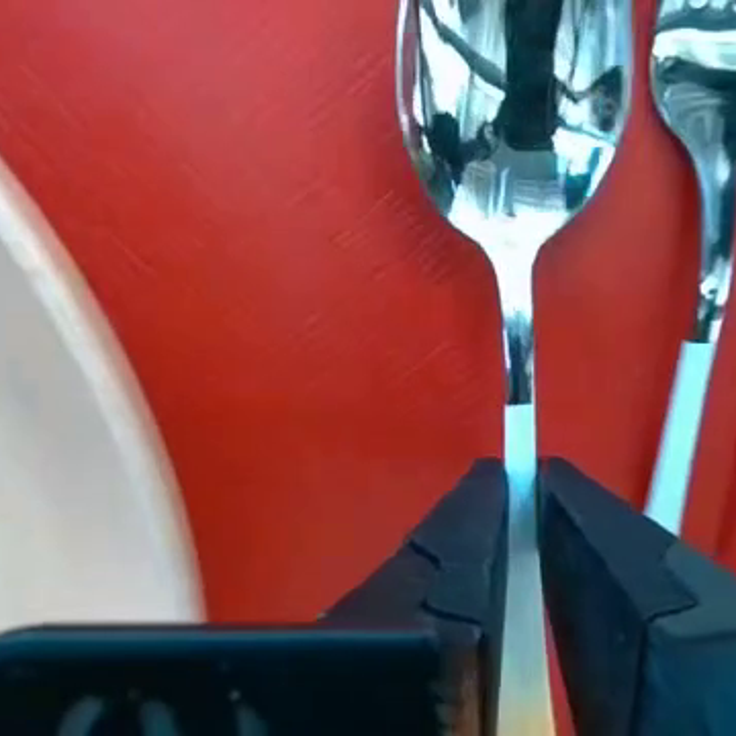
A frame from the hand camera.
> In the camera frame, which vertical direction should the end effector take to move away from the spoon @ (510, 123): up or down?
down
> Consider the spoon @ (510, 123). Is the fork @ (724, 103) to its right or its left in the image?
right
